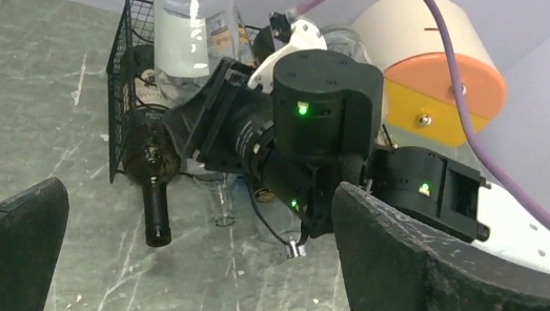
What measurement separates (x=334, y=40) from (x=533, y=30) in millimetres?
521

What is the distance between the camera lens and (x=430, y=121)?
0.764 meters

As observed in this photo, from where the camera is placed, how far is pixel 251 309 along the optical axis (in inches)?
22.78

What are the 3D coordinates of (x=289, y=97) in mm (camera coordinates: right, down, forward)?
(9, -37, 290)

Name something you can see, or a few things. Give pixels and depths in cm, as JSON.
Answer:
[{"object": "bottle", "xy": [194, 14], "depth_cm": 42.0}, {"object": "rack", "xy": [125, 77], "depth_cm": 59.5}]

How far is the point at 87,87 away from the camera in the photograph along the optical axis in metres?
0.638

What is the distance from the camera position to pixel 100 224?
538 mm

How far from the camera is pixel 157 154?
1.795 feet

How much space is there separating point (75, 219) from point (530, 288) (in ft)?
1.756

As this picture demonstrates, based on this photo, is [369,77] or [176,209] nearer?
[369,77]

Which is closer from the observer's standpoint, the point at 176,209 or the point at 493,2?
the point at 176,209

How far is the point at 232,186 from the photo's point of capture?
2.199 ft

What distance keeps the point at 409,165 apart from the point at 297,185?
0.079m

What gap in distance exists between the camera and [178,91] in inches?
17.37

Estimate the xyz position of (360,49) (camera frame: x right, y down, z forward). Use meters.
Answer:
(0.124, -0.157, 0.687)

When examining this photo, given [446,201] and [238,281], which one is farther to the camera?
[238,281]

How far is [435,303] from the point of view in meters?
0.088

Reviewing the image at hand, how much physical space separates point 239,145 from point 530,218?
0.212 metres
